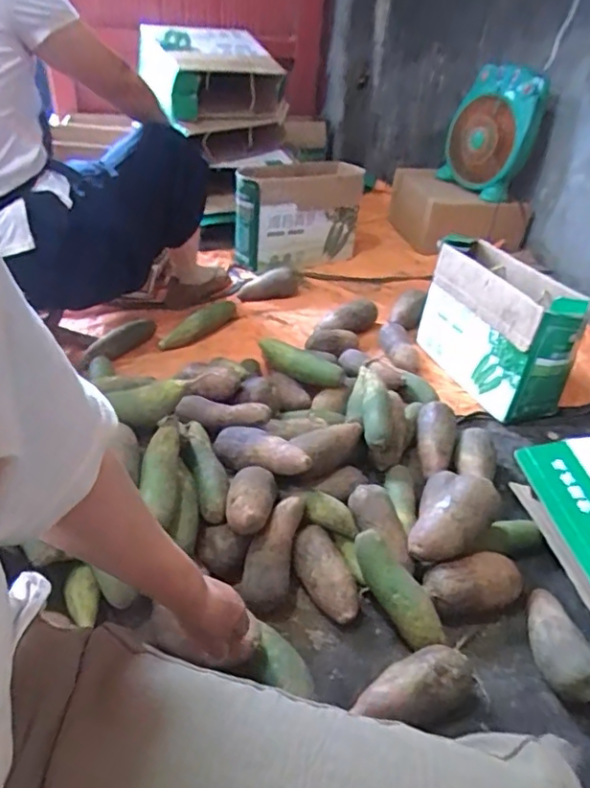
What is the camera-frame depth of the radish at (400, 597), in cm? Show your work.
Edges: (359, 533), (433, 644)
Real span across the view: about 18.8 cm
Span in the image = sqrt((433 - 359)^2 + (644 - 533)^2) = 133 px
Focal length: about 570 px
Depth = focal length * real span / span in the image = 570 * 18.8 / 133 = 80.6 cm
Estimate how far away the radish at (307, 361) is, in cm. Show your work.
Edges: (258, 343), (341, 384)
Real span across the view: about 19.5 cm
Span in the image = sqrt((341 - 258)^2 + (384 - 343)^2) = 93 px
Depth = focal length * real span / span in the image = 570 * 19.5 / 93 = 119.5 cm
